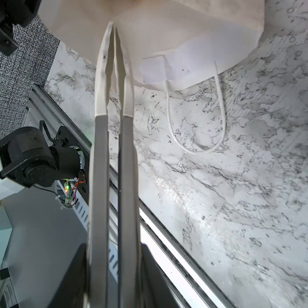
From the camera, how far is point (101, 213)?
approx. 8.5 cm

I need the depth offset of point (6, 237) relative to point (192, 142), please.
approx. 24.9 cm

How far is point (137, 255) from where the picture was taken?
approx. 7.7 cm

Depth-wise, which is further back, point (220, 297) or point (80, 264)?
point (220, 297)

